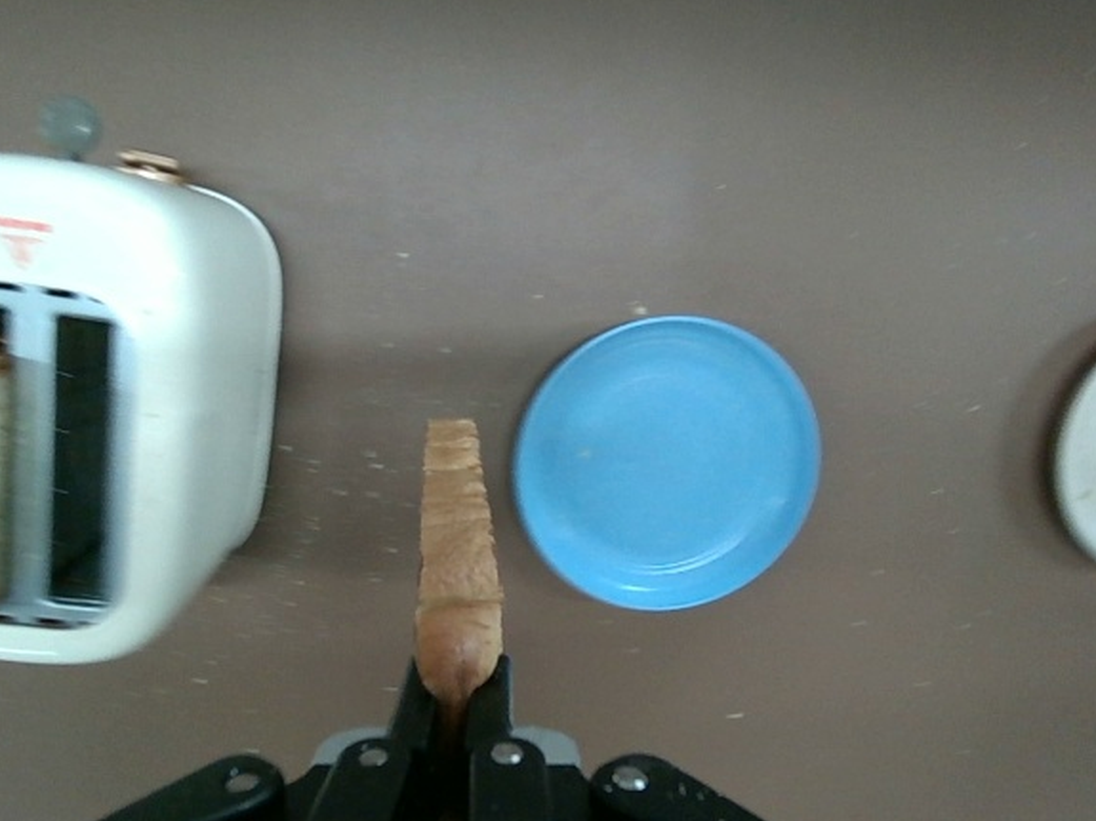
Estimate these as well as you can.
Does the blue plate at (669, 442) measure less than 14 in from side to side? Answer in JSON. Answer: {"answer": true}
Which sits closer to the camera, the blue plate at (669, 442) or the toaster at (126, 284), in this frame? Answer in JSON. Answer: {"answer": "toaster"}
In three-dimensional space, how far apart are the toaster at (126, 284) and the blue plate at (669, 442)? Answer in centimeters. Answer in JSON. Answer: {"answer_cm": 33.5}
